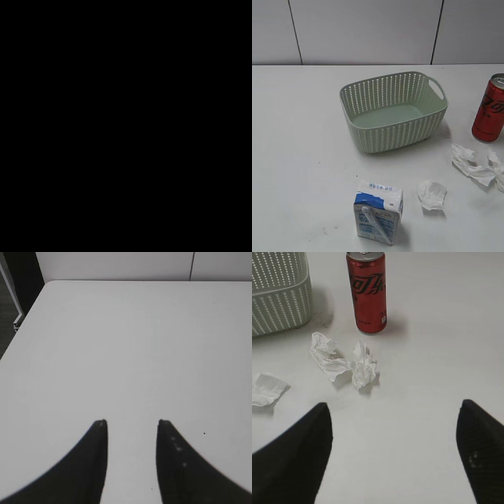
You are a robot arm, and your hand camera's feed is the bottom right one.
What's the distance from the claw tips to the crumpled tissue at (261, 389)? Roughly is fine. 333 mm
